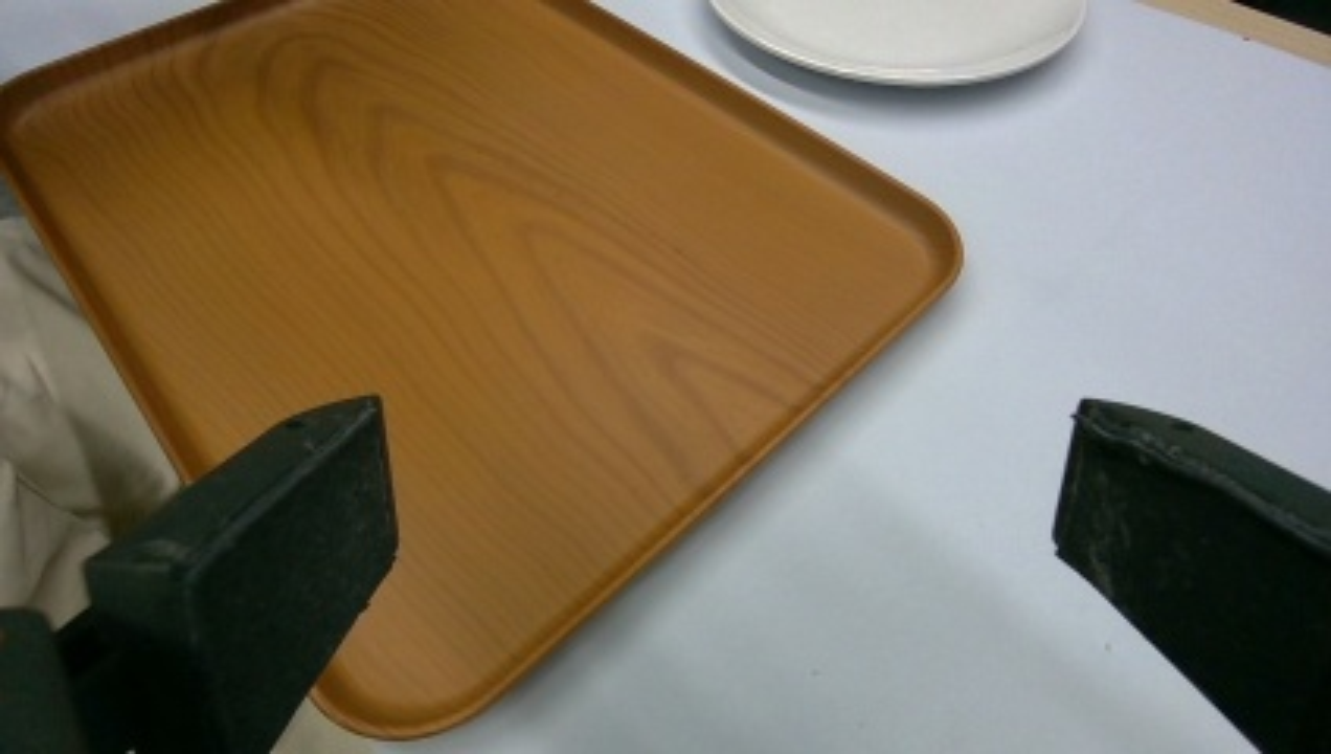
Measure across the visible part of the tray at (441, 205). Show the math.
Real size: about 26.7 cm
Edge pixels: (164, 445), (746, 96)
Size in pixels = sqrt((746 - 164)^2 + (445 - 96)^2) = 679 px
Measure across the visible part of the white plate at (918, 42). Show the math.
Real size: about 14.9 cm
Edge pixels: (754, 42), (1065, 42)
Size in pixels = 1065 - 754 = 311 px
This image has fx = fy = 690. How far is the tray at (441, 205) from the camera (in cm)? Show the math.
Depth = focal length * real size / size in pixels = 690 * 26.7 / 679 = 27.1 cm
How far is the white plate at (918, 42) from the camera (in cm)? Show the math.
Depth = focal length * real size / size in pixels = 690 * 14.9 / 311 = 33.1 cm
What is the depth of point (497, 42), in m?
0.36
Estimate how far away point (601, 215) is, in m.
0.28
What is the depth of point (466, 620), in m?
0.19
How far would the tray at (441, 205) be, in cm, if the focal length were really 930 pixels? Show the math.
Depth = focal length * real size / size in pixels = 930 * 26.7 / 679 = 36.6 cm
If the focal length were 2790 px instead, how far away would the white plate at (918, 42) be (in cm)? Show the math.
Depth = focal length * real size / size in pixels = 2790 * 14.9 / 311 = 133.7 cm
